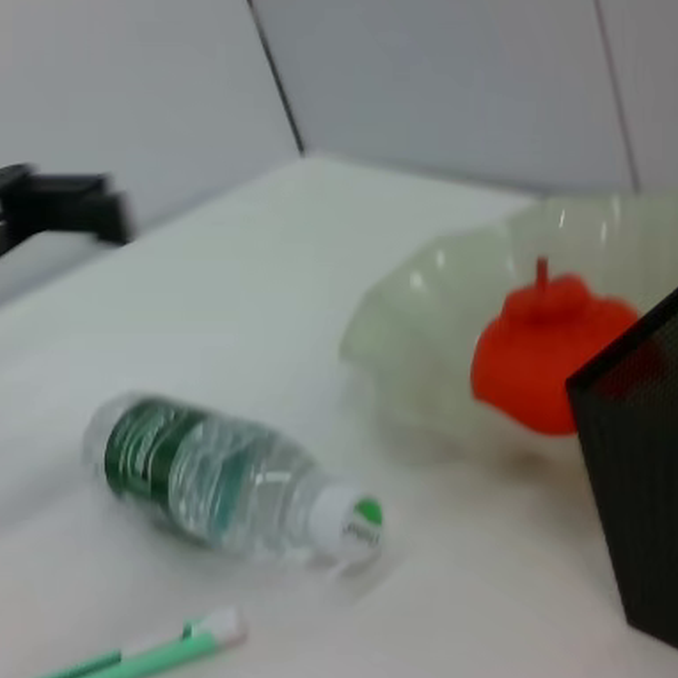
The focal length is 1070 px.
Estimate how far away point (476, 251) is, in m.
0.618
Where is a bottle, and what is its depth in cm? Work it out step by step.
Location: (222, 478)
Opposite edges: (216, 547), (251, 422)
Span in pixels = √((251 − 216)² + (547 − 422)²) = 130 px
True span ≈ 6.0 cm
Distance = focal length × true span / span in pixels = 1070 × 6.0 / 130 = 49.4 cm
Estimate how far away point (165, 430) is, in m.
0.527
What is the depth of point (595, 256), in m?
0.603
